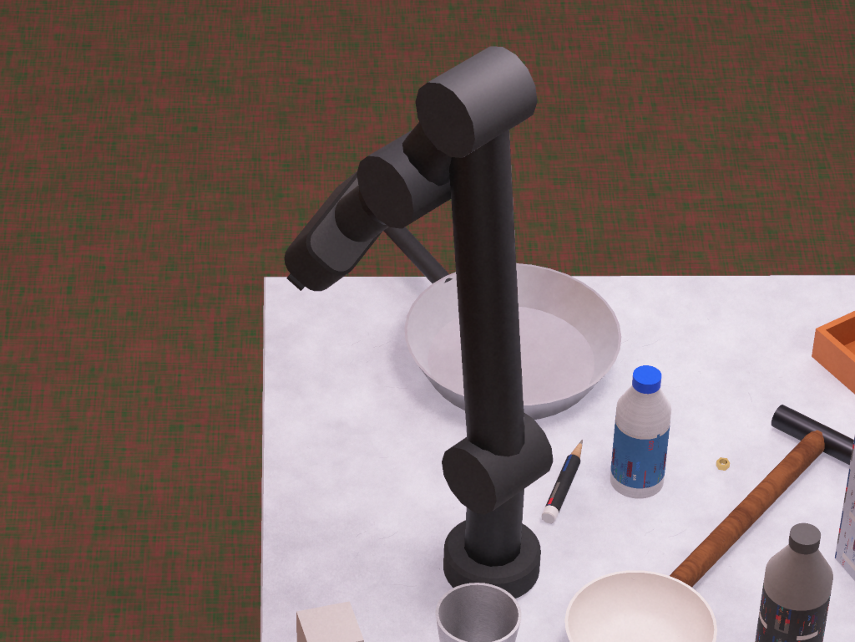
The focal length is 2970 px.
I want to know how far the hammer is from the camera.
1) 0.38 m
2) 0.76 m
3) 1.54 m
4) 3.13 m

4)

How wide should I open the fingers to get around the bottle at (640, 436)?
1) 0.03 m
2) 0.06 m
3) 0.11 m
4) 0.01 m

2)

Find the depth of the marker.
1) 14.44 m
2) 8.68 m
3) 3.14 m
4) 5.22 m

3)

